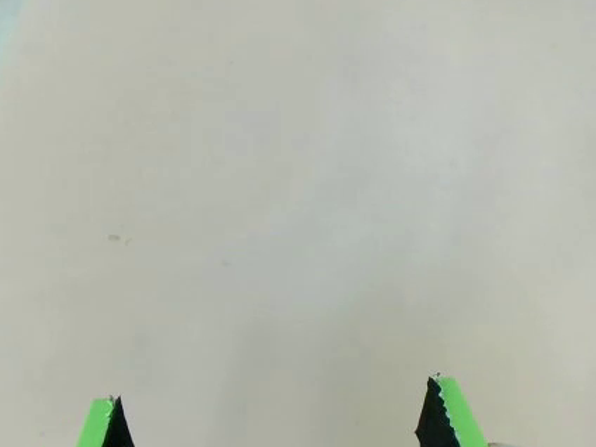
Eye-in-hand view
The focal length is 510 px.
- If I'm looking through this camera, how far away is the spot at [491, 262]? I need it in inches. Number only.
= 13.5
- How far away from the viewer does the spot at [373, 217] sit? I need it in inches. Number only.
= 14.0
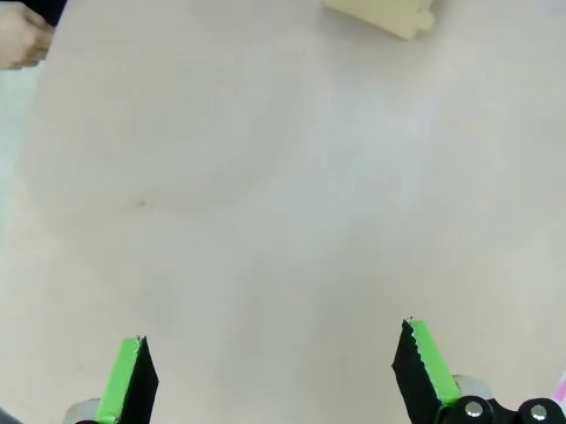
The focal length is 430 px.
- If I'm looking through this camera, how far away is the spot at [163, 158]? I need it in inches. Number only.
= 15.0
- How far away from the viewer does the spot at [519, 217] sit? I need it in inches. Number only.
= 13.0
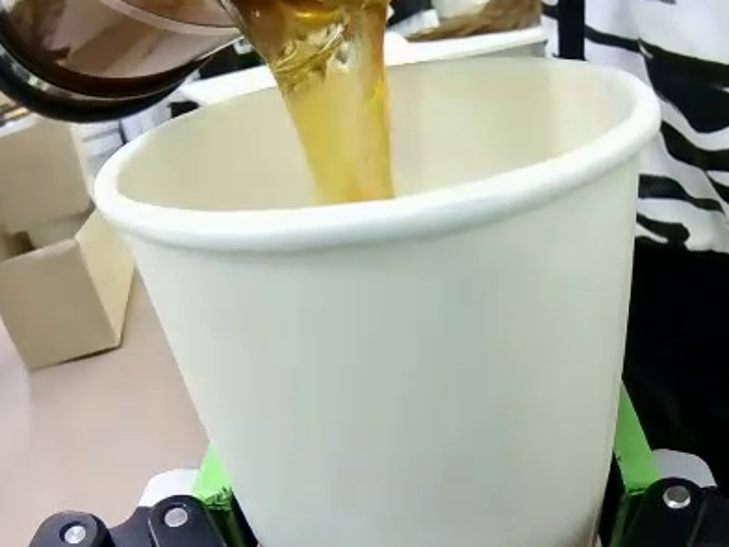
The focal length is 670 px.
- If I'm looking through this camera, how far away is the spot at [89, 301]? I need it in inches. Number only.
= 19.1
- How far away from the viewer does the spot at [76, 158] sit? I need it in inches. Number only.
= 20.8
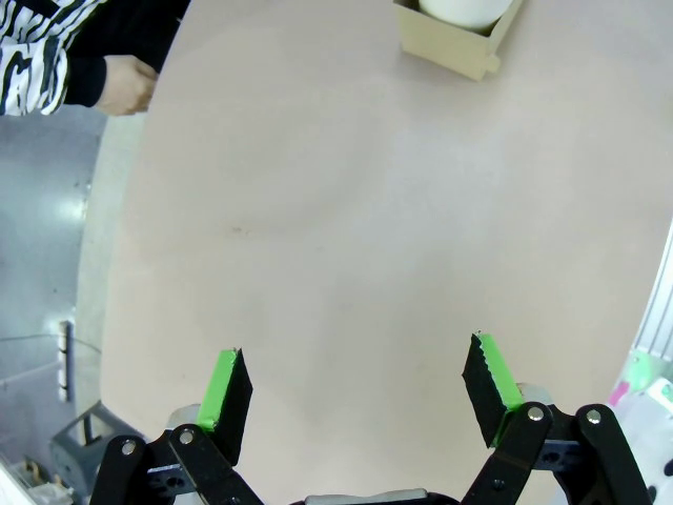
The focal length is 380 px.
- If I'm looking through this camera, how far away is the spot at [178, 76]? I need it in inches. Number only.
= 15.6
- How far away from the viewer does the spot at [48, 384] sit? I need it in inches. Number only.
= 70.4
